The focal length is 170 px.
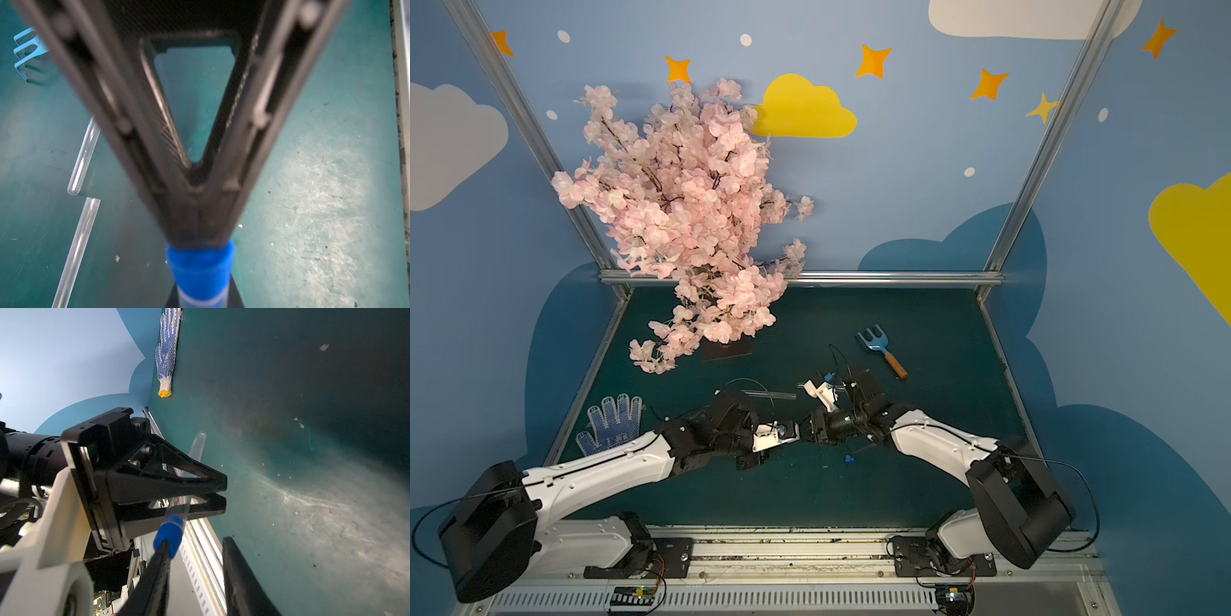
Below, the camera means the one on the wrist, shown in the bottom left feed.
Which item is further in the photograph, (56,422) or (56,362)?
(56,422)

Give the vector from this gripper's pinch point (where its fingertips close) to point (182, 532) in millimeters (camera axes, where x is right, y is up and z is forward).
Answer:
(-8, 6, 8)

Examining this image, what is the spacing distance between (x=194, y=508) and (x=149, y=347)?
1.860 ft

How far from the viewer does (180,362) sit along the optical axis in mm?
371

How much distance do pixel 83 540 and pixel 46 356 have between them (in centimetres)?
59.0

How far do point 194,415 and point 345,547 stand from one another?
264 mm

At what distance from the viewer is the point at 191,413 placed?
335 millimetres

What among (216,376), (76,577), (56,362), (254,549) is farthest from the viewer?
(56,362)

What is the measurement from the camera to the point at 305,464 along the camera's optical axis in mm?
167

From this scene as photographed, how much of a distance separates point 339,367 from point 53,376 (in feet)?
2.193

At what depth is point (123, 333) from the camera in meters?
0.479

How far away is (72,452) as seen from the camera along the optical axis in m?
0.098

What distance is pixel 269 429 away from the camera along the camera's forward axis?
0.641 feet

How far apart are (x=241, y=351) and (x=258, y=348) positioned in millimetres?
28

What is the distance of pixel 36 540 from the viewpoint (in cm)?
7.3

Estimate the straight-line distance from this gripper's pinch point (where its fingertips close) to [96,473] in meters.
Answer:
0.073

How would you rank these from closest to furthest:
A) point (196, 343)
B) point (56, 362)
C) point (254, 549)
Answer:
point (254, 549) < point (196, 343) < point (56, 362)

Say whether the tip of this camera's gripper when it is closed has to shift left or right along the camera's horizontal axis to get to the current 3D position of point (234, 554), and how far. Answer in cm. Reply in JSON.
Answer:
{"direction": "right", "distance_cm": 1.8}

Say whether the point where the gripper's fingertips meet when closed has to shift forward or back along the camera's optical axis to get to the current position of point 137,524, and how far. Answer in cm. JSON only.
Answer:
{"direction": "forward", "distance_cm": 2.6}

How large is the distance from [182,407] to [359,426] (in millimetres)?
295

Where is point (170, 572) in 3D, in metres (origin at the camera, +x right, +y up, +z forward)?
(-0.016, -0.045, 0.078)

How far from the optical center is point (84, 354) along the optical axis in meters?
0.469

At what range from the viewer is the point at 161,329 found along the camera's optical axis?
0.455 metres

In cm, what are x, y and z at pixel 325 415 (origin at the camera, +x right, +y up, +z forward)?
(10.1, 3.6, 15.1)

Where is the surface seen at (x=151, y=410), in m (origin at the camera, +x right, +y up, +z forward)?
(-0.177, 0.161, 0.553)

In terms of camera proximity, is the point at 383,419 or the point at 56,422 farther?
the point at 56,422
